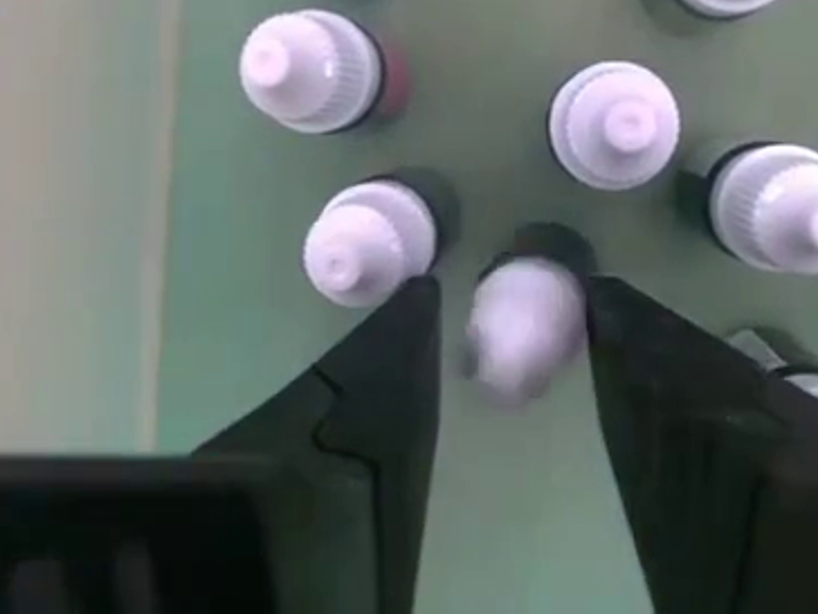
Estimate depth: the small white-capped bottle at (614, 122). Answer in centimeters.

9.2

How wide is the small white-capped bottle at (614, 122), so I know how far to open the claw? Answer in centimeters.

1.8

